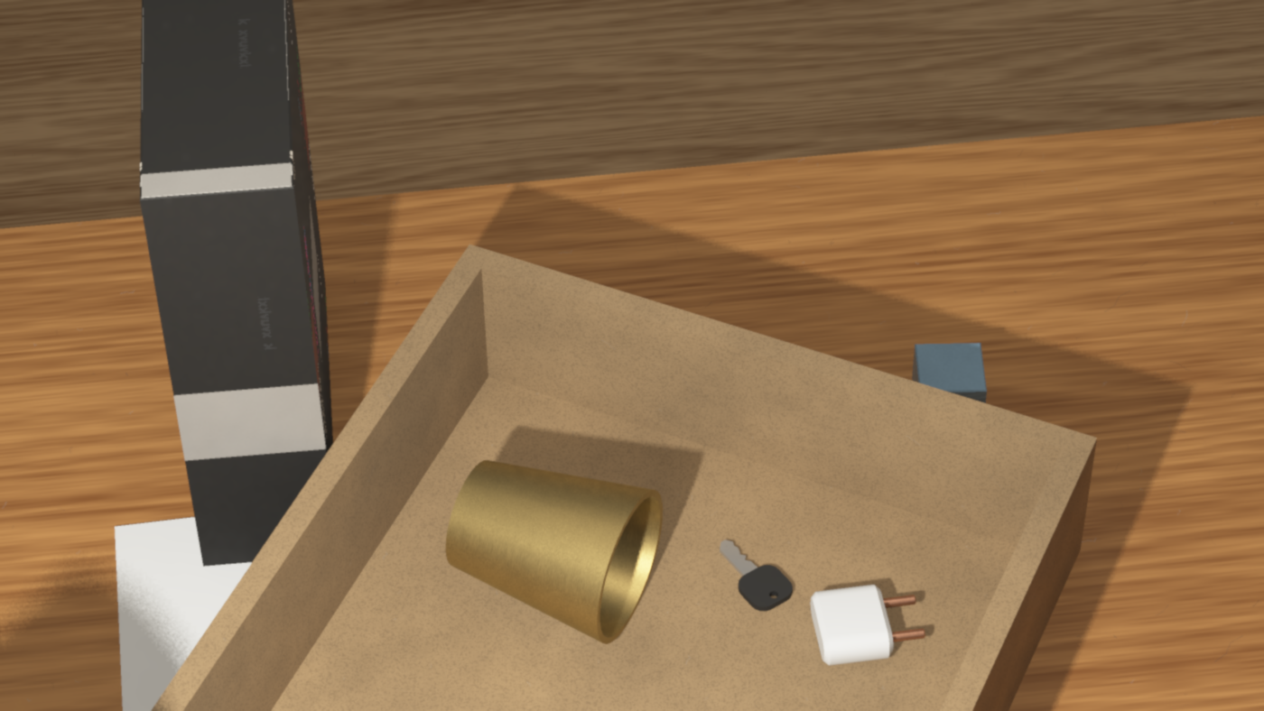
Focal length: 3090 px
<question>Say the depth of the cup at (558, 542). Answer in feet. Leave out the unit.</question>
<answer>4.3</answer>
<question>Could you figure out which of the box at (235, 260) and pixel (68, 352) is farther away?</question>
<answer>pixel (68, 352)</answer>
<question>How far away from the viewer does pixel (559, 467) sit? Answer in feet. Leave out the unit.</question>
<answer>4.6</answer>
<question>The box at (235, 260) is how far from the plug at (857, 623)? Answer in feet. Leave out the unit.</question>
<answer>1.0</answer>
<question>What's the z-distance of the key at (757, 580) from the camera? Answer in feet. Leave out the unit.</question>
<answer>4.5</answer>
